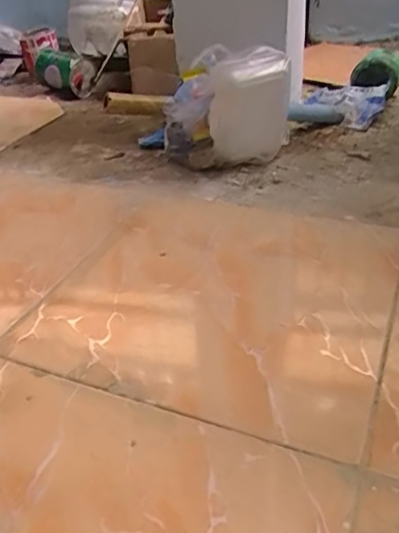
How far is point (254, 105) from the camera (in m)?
0.883
